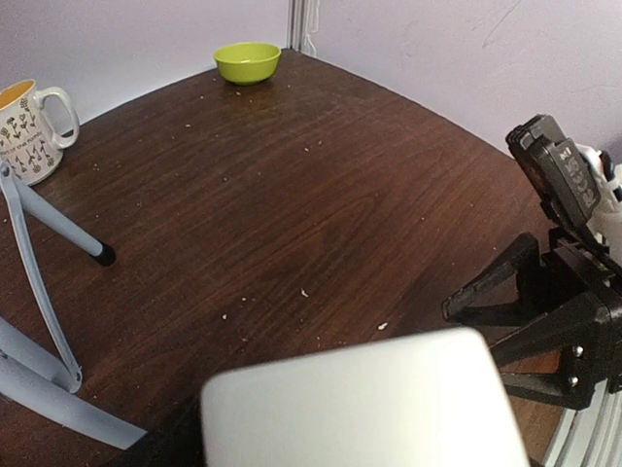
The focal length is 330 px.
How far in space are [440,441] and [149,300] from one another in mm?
258

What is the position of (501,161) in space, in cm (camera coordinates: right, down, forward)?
(26.8, -12.0, 42.2)

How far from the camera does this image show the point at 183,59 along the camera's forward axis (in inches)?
19.77

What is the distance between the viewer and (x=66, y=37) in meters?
0.320

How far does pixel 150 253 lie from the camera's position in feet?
0.898

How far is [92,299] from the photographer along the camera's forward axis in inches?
9.33

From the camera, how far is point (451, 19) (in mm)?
429

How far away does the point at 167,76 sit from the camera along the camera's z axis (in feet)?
1.637

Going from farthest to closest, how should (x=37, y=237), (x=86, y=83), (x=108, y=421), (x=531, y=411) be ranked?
(x=86, y=83), (x=37, y=237), (x=531, y=411), (x=108, y=421)

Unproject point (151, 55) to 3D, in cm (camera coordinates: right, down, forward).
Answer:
(-29.1, -32.3, 45.0)

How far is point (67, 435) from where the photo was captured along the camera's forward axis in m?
0.164

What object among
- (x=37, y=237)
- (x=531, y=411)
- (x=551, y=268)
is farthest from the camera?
(x=37, y=237)

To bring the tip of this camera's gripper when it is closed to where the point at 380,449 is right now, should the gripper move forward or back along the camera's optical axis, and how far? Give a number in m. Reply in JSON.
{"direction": "back", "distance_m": 0.047}

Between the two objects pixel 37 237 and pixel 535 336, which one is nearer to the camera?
pixel 535 336

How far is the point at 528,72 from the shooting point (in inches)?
15.48

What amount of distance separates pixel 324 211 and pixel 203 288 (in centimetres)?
13.9

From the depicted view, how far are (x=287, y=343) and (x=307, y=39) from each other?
683 mm

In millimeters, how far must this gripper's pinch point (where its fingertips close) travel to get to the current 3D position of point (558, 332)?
109

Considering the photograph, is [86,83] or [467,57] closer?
[86,83]

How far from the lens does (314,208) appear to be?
1.068 ft

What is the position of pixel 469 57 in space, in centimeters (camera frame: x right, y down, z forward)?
(25.1, -31.0, 44.9)

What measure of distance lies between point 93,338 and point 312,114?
15.22 inches

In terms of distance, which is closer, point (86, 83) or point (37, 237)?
point (37, 237)

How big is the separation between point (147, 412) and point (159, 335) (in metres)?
0.061

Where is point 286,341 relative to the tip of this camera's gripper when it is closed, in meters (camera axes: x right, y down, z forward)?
(-0.026, 0.020, 0.144)

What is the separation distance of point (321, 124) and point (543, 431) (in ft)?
1.421

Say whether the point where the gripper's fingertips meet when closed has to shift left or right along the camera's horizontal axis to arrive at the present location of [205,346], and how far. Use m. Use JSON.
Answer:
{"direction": "left", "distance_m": 0.087}
